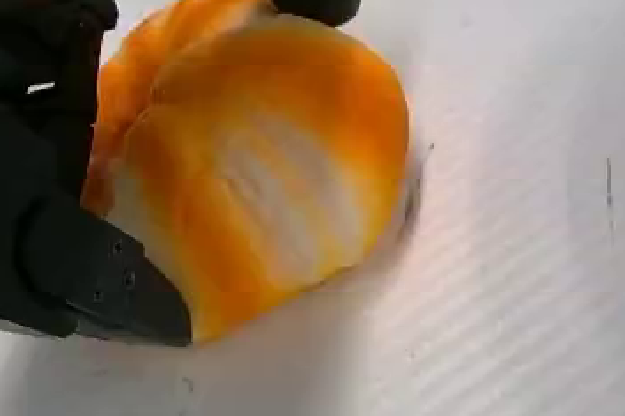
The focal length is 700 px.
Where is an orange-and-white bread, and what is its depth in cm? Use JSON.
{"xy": [250, 149], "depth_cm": 13.8}
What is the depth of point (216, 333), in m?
0.15
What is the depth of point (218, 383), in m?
0.15
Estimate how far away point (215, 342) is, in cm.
16.0
